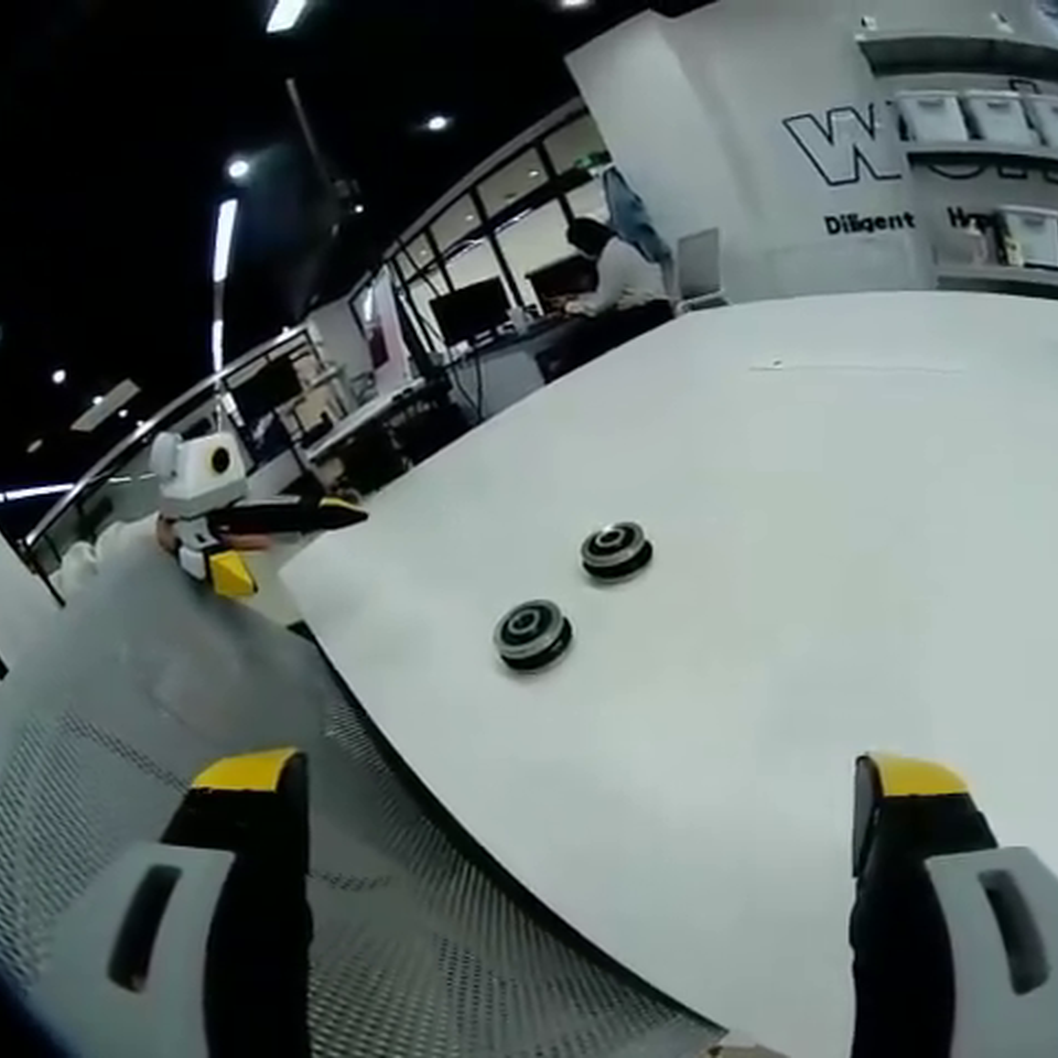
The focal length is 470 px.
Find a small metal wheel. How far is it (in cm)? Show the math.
Location: (532, 633)
Endpoints: (503, 658), (560, 613)
Size in pixels = sqrt((560 - 503)**2 + (658 - 613)**2) = 73 px
Actual size ~ 4.0 cm
Distance from the camera = focal length * actual size / size in pixels = 470 * 4.0 / 73 = 25.8 cm
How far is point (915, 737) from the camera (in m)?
0.130
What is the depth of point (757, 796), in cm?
14.4
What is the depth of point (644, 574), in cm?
28.3
